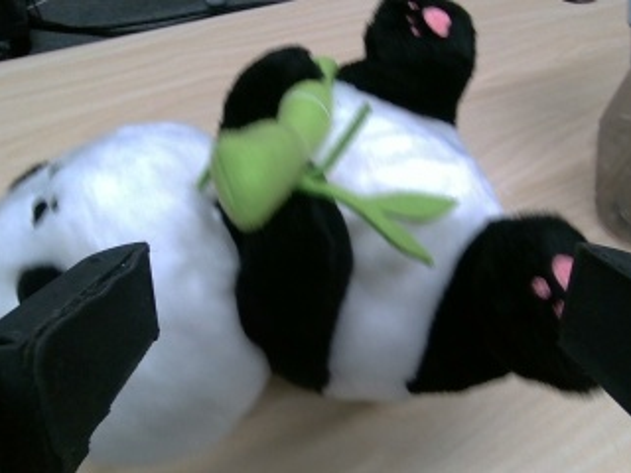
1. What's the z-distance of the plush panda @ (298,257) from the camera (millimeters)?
124 mm.
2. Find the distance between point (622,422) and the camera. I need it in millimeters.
199 mm.
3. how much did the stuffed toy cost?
can't tell from the photo
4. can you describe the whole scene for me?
a black-and-white plush panda is lying on a light wooden surface, with a green fabric bamboo piece with leaves on its body. dark gripper fingers come in from the left and right edges. there's something dark at the top left and part of a greyish object at the right edge.
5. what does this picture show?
a plush panda with green toy bamboo lying on a light wood surface, seen between two dark gripper fingers.
